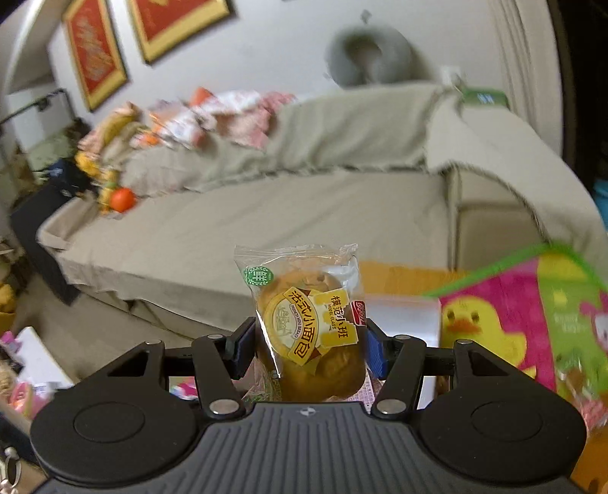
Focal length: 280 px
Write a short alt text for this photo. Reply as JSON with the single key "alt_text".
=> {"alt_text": "A black gripper holds a packaged baked snack in a living room, with a fabric-covered sofa behind it."}
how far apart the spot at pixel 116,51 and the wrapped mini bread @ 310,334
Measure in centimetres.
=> 217.2 cm
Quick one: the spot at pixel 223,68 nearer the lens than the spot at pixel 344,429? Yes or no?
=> no
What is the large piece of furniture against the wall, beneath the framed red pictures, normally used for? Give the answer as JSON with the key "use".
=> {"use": "sitting or lounging"}
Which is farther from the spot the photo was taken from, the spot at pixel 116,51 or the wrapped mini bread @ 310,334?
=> the spot at pixel 116,51
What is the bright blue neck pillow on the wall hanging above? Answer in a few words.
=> The neck pillow is grey, and it hangs above the sofa.
